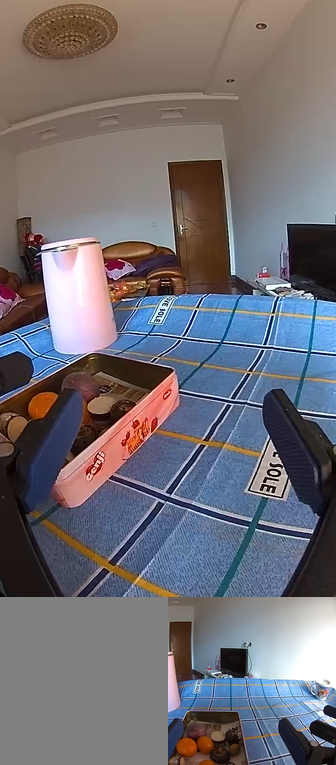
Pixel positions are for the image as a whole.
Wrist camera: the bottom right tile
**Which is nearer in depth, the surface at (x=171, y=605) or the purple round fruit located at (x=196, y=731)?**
purple round fruit located at (x=196, y=731)

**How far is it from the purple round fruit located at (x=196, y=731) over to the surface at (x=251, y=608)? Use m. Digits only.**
2.01

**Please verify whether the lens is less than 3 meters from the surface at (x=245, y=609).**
yep

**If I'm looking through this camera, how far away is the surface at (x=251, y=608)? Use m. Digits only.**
1.70

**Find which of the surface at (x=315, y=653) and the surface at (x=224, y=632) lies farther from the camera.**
surface at (x=224, y=632)

